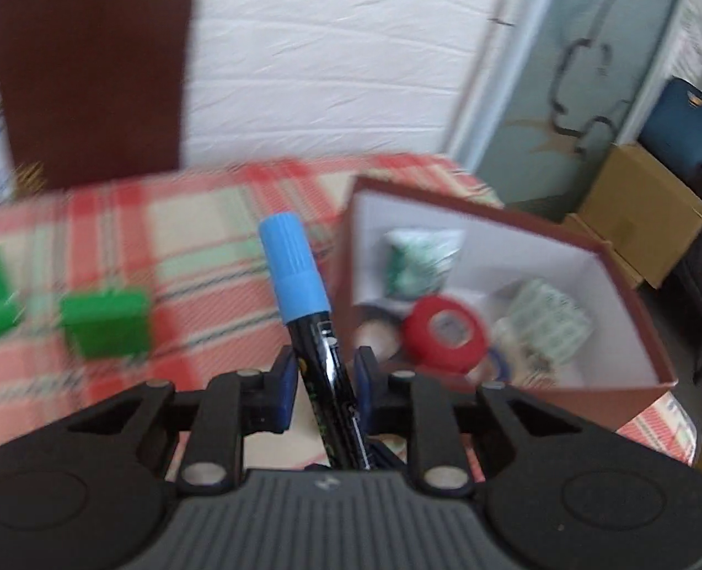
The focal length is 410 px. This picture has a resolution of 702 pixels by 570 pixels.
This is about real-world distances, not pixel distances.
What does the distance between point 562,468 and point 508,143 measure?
846mm

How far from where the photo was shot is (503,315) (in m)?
0.38

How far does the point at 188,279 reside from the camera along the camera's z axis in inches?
12.56

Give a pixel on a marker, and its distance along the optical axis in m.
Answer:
(322, 329), 0.135 m

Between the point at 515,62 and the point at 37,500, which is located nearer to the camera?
the point at 37,500

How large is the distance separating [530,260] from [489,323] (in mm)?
74

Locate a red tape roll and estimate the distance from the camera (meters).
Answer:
[446,335], 0.313 meters

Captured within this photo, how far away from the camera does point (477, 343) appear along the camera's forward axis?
1.034ft

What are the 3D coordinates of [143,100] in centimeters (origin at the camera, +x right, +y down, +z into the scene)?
(-20.3, -18.1, 34.0)

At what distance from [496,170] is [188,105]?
2.162 ft

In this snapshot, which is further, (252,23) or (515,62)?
(515,62)

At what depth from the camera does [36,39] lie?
230mm

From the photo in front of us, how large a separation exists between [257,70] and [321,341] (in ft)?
1.30

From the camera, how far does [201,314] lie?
0.992 ft

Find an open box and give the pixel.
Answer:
(628, 291)

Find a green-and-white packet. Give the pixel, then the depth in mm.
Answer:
(418, 258), 341 mm

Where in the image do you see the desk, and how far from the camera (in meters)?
[60, 390], 0.224 meters

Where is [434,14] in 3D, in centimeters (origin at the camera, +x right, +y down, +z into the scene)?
(12.3, -37.4, 47.8)

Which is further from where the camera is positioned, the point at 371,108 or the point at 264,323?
the point at 371,108

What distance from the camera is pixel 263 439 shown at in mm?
254

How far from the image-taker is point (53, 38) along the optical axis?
24.0 cm

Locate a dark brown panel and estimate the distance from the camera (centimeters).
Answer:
(93, 70), 28.7 centimeters

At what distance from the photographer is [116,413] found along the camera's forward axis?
76 mm
